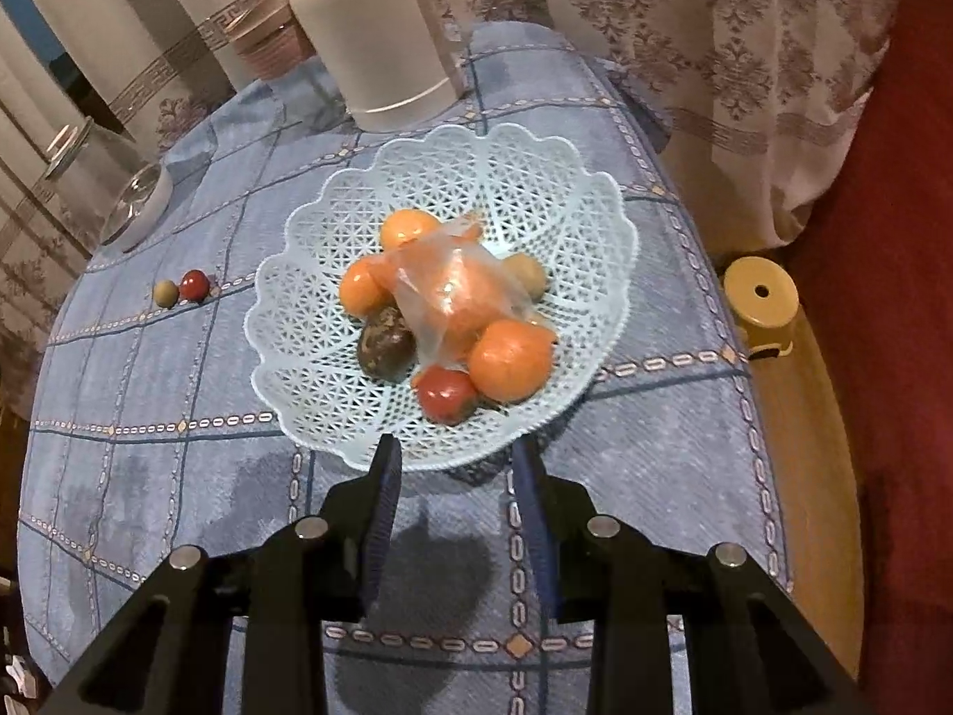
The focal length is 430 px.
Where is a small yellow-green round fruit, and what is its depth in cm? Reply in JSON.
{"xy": [166, 294], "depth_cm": 35.5}
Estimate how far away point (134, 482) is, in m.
0.277
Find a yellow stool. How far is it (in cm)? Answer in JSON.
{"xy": [760, 291], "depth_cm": 77.9}
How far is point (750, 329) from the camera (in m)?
0.762
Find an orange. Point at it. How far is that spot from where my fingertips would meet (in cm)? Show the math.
Where the fingertips would meet: pixel (457, 457), depth ≈ 12.9 cm
Orange: pixel (510, 363), depth ≈ 18.3 cm
Ahead = object depth − fingertip depth = 18.3 − 12.9 = 5.4 cm
Right of the fingertips ≈ 2.3 cm
Down from the fingertips ≈ -2.6 cm
Straight-line distance = √(ahead² + right² + down²) = √(5.4² + 2.3² + (-2.6)²) = 6.4 cm
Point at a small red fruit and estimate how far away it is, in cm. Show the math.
Location: (448, 398)
Edge pixels: (432, 365), (460, 422)
Size in the image = √((460 − 432)² + (422 − 365)²) = 64 px
Actual size ≈ 3.0 cm
Depth = focal length × actual size / size in the image = 430 × 3.0 / 64 = 20.2 cm
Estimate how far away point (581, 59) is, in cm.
37.8
